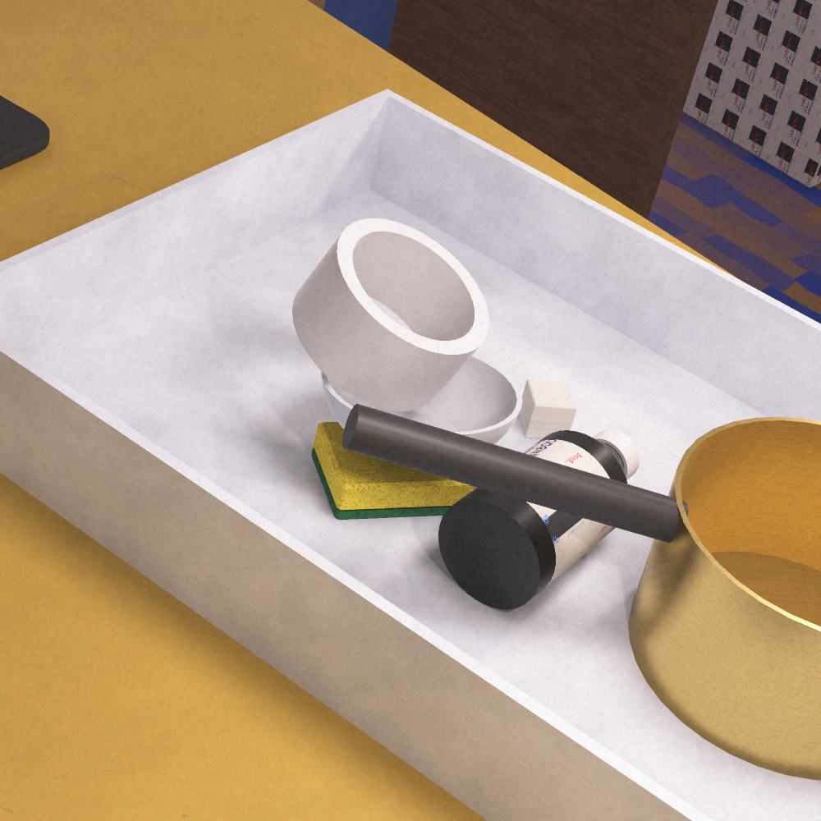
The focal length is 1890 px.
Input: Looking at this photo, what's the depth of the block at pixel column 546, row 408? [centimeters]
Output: 108.6 centimetres
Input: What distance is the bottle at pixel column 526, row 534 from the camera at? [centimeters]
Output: 94.0 centimetres
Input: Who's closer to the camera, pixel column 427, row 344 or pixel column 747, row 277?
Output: pixel column 427, row 344
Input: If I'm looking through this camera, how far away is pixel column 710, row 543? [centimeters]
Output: 103.8 centimetres
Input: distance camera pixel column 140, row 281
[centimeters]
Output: 111.5 centimetres
